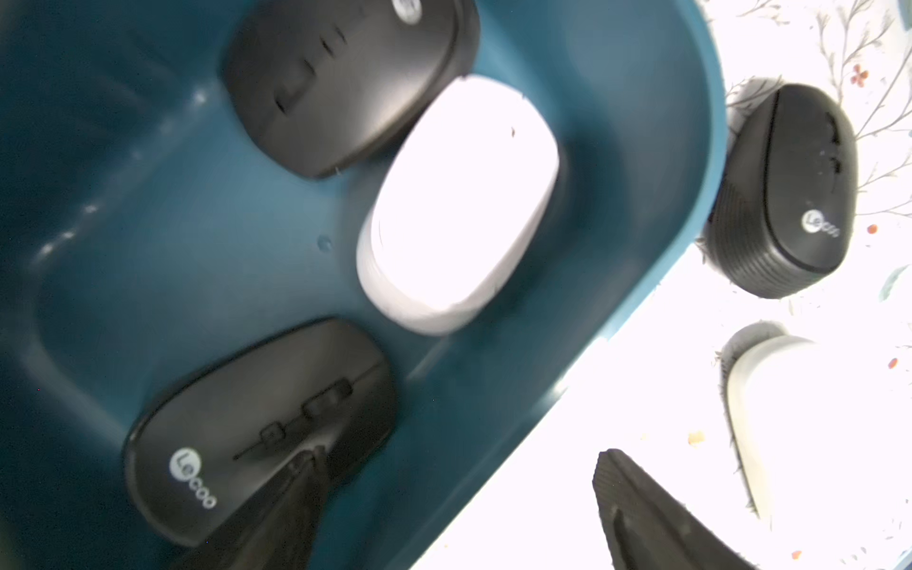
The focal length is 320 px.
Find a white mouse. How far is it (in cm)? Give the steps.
Pixel: (457, 210)
Endpoints: (388, 171), (528, 243)
Span in the image = sqrt((528 - 388)^2 + (243 - 171)^2) = 157 px
Actual span ≈ 5.5 cm
Depth = focal length * actual span / span in the image = 320 * 5.5 / 157 = 11.2 cm
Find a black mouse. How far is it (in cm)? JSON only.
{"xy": [783, 212], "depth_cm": 13.5}
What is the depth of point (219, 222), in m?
0.126
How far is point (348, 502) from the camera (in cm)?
11.3
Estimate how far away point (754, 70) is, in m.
0.162
